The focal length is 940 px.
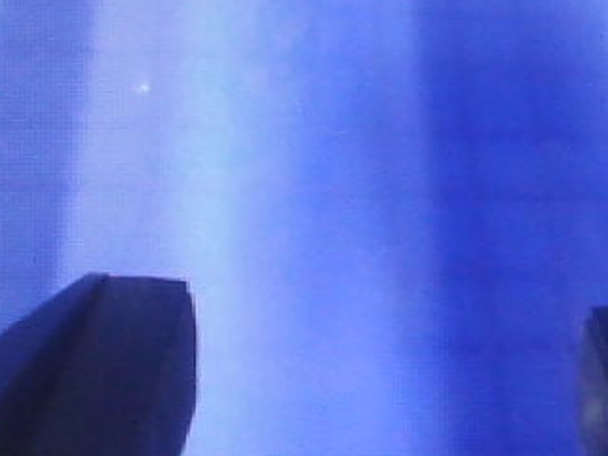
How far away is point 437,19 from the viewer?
410mm

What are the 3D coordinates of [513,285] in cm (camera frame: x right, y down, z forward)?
(8.0, 2.2, 35.9)

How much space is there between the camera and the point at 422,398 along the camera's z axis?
0.337m

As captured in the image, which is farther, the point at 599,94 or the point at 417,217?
the point at 599,94

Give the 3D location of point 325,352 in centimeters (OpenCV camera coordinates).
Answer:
(0.8, 4.4, 34.2)

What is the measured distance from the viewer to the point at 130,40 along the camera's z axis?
15.40 inches

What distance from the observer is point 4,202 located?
35.5 centimetres

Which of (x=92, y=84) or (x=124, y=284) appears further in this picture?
(x=92, y=84)

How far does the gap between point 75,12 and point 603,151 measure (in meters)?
0.228

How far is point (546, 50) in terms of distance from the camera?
0.408 meters

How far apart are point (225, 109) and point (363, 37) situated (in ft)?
0.232

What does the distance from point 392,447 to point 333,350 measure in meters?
0.039

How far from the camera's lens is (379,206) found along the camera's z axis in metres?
0.369

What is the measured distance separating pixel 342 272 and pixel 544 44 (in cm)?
14.5

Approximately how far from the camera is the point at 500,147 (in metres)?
0.385

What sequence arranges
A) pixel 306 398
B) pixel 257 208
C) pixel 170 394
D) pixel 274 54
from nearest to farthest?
pixel 170 394
pixel 306 398
pixel 257 208
pixel 274 54

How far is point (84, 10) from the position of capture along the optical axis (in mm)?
395

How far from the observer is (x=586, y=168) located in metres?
0.384

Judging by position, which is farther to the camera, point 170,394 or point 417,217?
point 417,217

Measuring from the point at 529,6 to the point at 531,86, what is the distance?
44mm

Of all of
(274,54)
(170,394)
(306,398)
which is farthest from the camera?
(274,54)

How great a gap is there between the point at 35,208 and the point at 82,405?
27.2 centimetres

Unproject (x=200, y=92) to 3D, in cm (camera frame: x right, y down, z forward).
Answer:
(-4.2, -5.5, 38.4)
